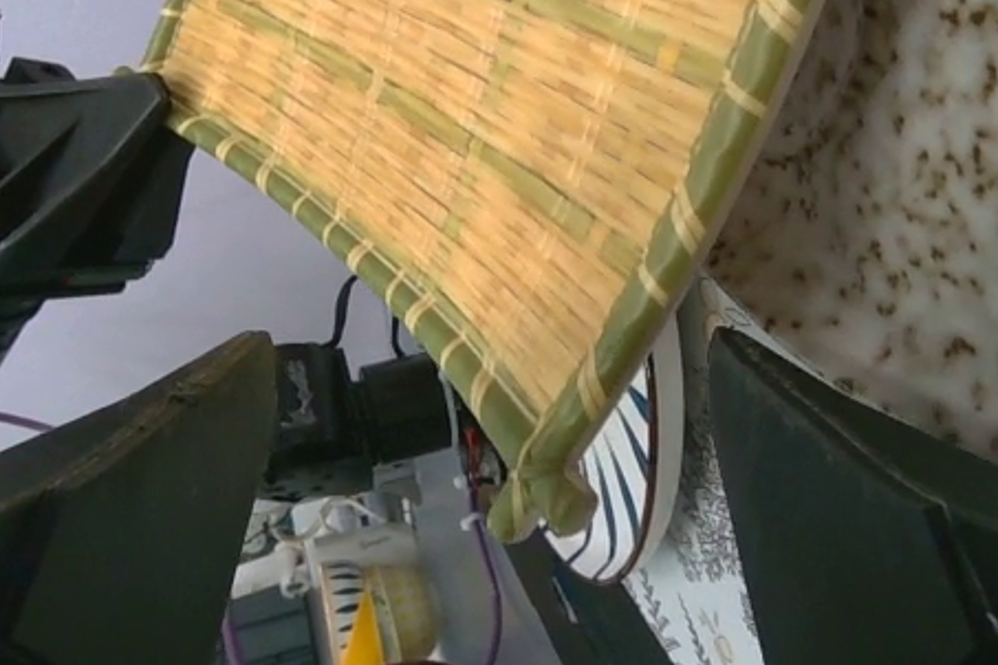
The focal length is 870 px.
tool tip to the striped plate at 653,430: 9 cm
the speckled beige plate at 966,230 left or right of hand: right
